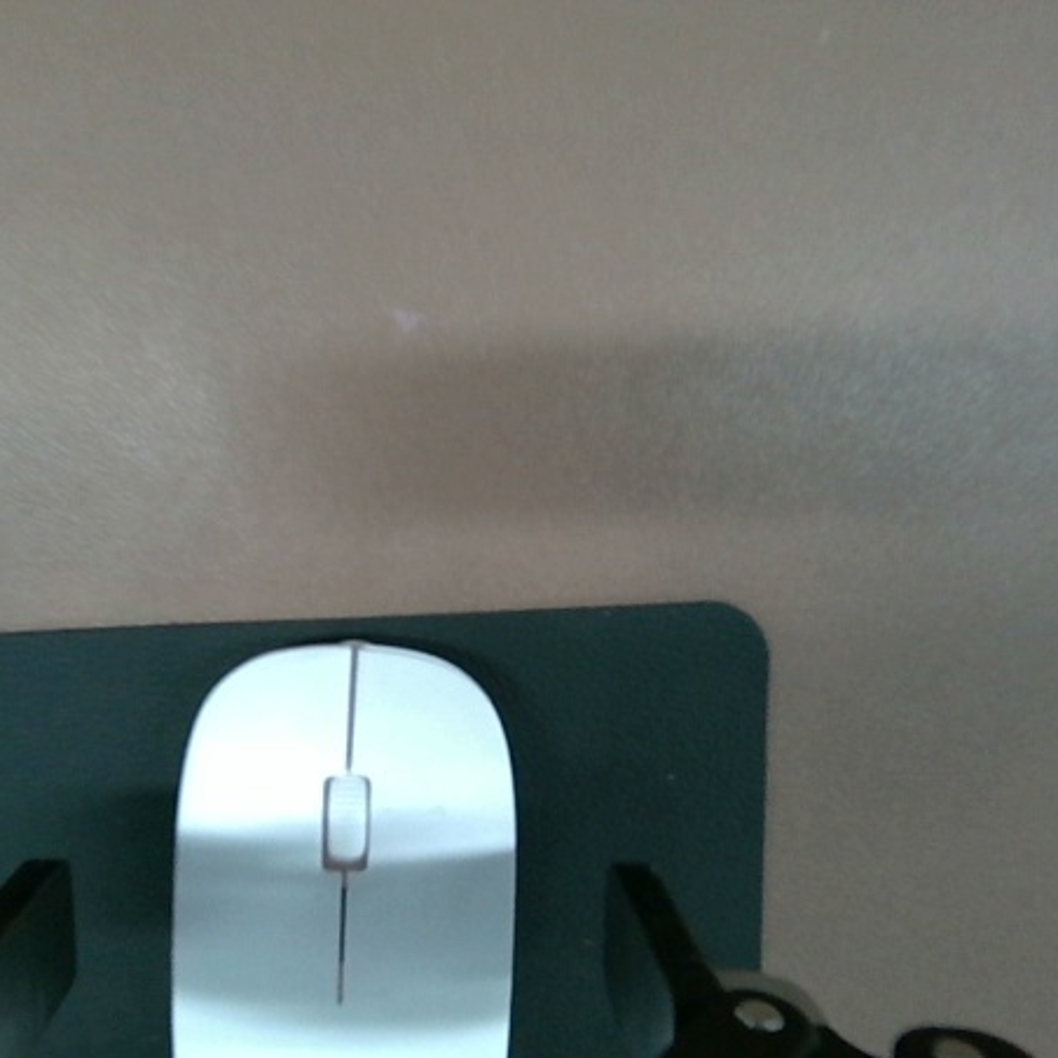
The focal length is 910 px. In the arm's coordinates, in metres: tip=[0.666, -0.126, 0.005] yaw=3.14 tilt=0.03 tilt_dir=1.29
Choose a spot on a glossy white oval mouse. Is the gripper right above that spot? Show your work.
Glossy white oval mouse: at (342, 878)
Spot straight below the gripper: (339, 914)
Gap right in the picture ≈ 0.002 m
Gap up in the picture ≈ 0.014 m
Picture right, in the arm's axes = (cos(yaw), sin(yaw)) = (cos(3.14), sin(3.14)) = (-1.000, 0.002)
Picture up, in the arm's axes = (-sin(yaw), cos(yaw)) = (-0.002, -1.000)
Move = gap right × picture right + gap up × picture up = 0.002 × (-1.000, 0.002) + 0.014 × (-0.002, -1.000) = (-0.002, -0.014) m
Goal = tip + move = (0.666, -0.126) + (-0.002, -0.014) = (0.664, -0.140) m
Distance to move = √((-0.002)² + (-0.014)²) = 0.014 m
Lined up (within 0.02 m)? 0.014 < 0.02, so yes
